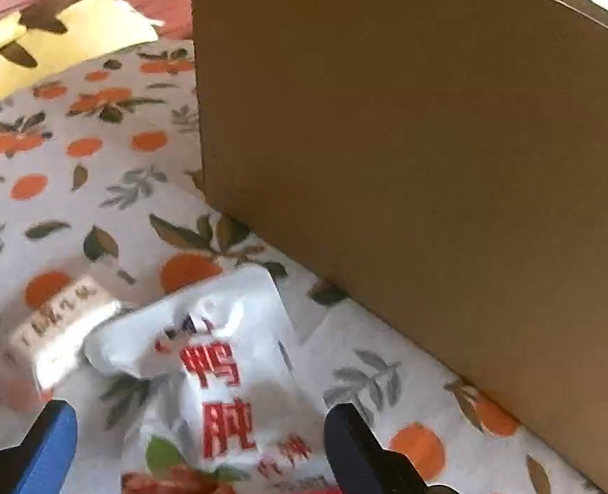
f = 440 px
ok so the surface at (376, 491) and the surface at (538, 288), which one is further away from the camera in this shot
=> The surface at (538, 288).
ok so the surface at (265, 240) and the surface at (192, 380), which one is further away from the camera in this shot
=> The surface at (265, 240).
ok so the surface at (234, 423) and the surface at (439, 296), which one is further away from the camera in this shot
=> The surface at (439, 296).
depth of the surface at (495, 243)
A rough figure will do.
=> 109 mm.
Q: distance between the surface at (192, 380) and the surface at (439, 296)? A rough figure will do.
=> 80 mm.
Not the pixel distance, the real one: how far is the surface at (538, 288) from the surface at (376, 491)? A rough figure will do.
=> 68 mm.
